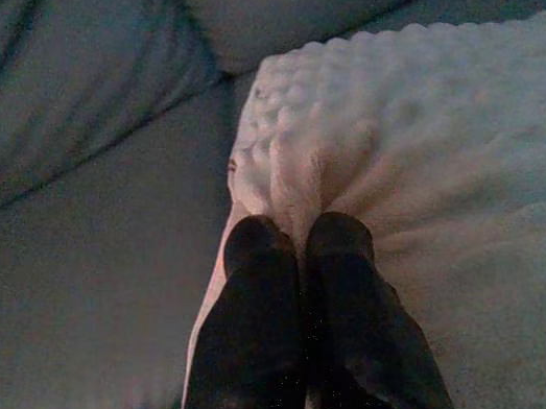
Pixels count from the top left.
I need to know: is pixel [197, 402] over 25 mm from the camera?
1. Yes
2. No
1

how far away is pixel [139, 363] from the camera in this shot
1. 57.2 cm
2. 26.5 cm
2

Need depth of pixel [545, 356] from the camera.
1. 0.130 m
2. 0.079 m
2

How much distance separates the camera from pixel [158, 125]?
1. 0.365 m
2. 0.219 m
1

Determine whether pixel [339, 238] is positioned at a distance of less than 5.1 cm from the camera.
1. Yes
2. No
2

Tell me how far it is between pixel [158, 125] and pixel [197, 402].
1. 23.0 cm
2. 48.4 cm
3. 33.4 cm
3

